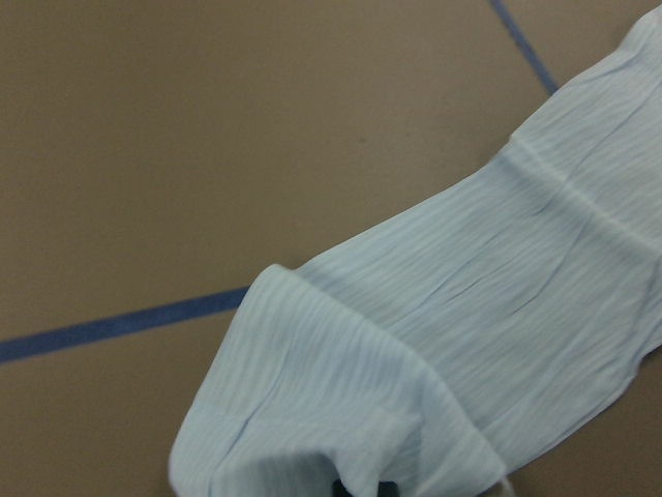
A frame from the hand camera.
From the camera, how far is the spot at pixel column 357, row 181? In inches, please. 10.5 in
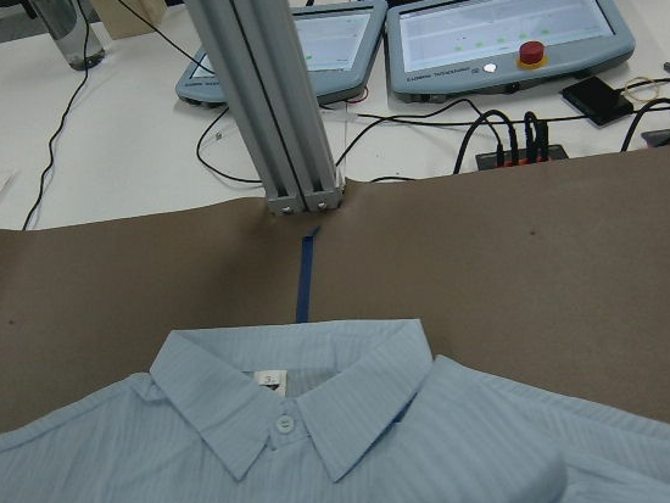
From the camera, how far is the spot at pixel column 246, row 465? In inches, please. 14.8 in
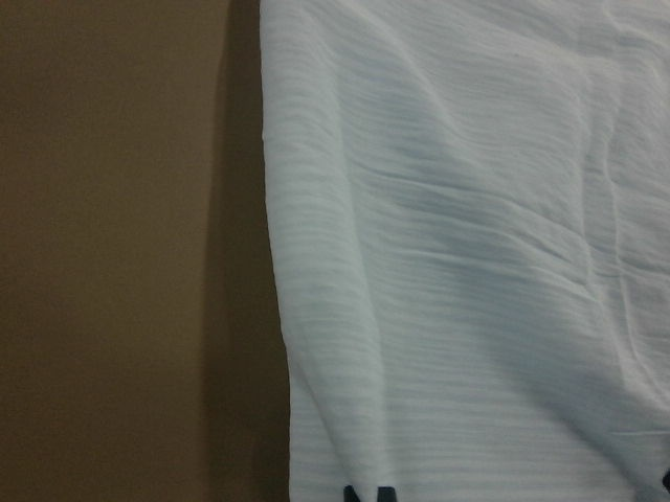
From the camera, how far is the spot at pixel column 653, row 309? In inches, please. 9.5 in
